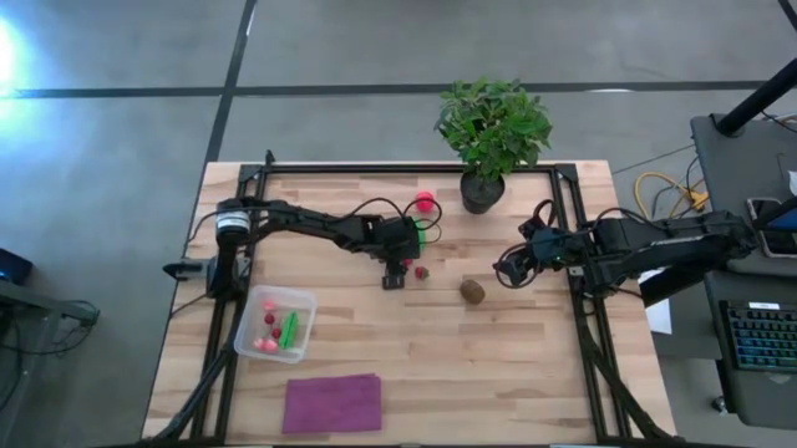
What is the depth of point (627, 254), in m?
0.695
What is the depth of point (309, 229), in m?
0.762
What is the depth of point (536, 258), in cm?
81.1
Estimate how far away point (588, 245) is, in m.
0.713
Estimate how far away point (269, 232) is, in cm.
73.1
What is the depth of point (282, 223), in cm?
71.5
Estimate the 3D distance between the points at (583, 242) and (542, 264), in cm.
11.0
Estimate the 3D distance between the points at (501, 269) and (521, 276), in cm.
8.2
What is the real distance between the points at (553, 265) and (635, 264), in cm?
21.4
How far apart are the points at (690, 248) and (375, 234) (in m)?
0.638
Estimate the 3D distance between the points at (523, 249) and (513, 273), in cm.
14.1
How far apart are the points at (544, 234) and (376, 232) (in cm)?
34.5
